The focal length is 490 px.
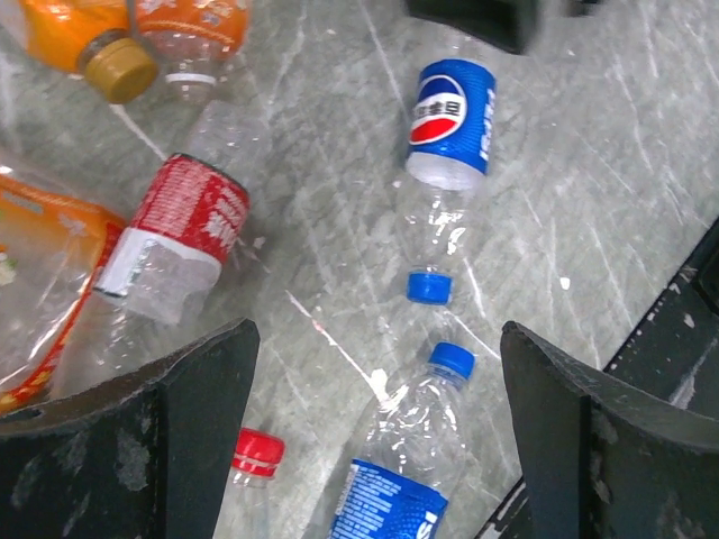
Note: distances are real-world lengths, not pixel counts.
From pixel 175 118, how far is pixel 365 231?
0.495ft

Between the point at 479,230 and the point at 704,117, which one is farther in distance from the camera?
the point at 704,117

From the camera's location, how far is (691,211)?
43.1 cm

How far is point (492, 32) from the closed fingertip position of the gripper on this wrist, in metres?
0.163

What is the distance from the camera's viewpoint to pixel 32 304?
26.0 centimetres

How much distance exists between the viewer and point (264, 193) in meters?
0.345

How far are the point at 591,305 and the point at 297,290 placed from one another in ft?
0.790

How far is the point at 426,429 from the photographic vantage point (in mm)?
326

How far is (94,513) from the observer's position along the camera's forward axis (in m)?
0.074

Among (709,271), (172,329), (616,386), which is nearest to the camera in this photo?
(616,386)

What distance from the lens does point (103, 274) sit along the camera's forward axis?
0.255 m

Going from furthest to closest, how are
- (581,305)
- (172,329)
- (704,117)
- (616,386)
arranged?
(704,117) → (581,305) → (172,329) → (616,386)

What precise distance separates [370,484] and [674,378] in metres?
0.283

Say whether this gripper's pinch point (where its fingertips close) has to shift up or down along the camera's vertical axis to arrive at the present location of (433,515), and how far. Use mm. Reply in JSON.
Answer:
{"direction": "down", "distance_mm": 129}

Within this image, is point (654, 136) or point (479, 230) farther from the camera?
point (654, 136)

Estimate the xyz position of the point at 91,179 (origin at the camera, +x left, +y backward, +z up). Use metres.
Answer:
(0.170, -0.321, 0.058)

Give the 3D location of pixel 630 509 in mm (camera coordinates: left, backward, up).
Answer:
(-37, -63, -33)

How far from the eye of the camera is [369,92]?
377 mm

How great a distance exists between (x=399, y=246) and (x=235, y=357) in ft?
0.787

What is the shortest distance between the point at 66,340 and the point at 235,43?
0.201m

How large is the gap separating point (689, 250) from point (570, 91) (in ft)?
0.602

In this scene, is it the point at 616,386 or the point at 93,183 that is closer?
the point at 616,386

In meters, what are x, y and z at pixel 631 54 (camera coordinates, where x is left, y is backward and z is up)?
(-0.265, -0.450, 0.210)

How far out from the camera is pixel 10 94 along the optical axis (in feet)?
1.051

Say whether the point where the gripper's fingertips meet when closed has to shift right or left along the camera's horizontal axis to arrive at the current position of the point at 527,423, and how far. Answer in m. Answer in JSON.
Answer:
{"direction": "right", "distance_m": 0.035}

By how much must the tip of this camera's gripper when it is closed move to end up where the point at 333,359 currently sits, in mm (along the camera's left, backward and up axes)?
(23, -185, -43)

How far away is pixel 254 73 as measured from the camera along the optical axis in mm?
359
